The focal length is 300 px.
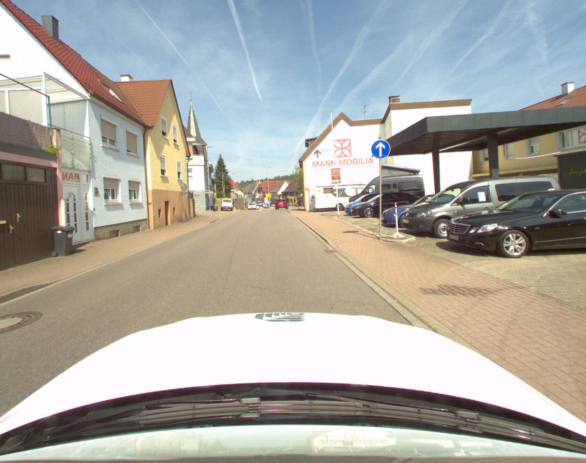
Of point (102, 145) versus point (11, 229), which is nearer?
point (11, 229)

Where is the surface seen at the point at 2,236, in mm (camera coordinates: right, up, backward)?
(-7431, -137, -7381)

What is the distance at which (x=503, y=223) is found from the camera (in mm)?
7726

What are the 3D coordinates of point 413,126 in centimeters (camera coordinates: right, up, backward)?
(542, 476, -1372)

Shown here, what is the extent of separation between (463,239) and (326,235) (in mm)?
5090

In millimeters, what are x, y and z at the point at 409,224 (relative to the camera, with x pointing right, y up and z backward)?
(4002, 270, -10810)

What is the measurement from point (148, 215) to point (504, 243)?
1716 centimetres

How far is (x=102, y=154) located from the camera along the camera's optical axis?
12.7 metres

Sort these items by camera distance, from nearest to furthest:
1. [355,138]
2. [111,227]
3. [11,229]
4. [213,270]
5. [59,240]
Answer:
1. [213,270]
2. [11,229]
3. [59,240]
4. [111,227]
5. [355,138]

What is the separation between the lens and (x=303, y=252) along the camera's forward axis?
903 centimetres

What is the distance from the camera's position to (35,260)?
8.49 metres

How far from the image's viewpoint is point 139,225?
16567mm

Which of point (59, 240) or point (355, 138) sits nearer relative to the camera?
point (59, 240)

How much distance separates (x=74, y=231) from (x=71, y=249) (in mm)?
596

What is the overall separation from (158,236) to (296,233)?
673 centimetres

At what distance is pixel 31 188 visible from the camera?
8312 mm

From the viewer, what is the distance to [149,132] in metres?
17.8

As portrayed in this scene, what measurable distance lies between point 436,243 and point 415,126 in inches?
259

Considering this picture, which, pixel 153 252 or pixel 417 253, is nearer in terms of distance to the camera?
pixel 417 253

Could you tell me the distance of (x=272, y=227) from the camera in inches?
666

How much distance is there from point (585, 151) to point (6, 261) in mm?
25095

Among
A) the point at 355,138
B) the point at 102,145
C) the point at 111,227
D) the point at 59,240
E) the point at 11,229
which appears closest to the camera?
the point at 11,229

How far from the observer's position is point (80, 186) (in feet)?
37.1
